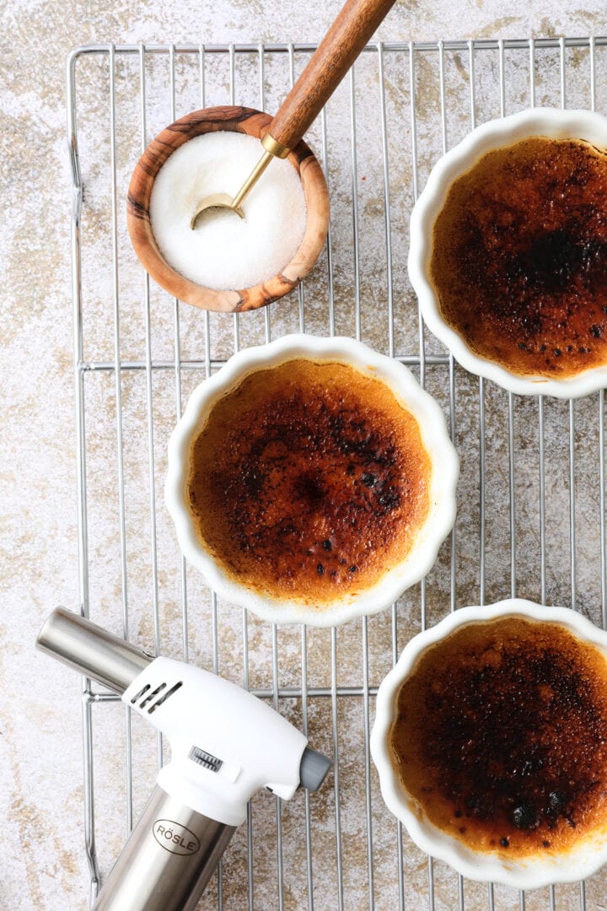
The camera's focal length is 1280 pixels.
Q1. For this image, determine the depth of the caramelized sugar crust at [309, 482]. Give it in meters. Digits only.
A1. 0.538

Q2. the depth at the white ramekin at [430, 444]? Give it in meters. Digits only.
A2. 0.520

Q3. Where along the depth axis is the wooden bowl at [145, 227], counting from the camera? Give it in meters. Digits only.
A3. 0.520

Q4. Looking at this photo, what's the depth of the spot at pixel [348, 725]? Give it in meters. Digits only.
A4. 0.566

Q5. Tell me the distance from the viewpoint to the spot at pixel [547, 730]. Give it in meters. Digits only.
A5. 0.535

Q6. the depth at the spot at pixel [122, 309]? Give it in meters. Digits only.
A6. 0.570

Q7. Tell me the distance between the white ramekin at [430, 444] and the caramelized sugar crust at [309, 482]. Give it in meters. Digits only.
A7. 0.054

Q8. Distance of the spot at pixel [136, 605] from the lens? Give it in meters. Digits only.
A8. 0.571

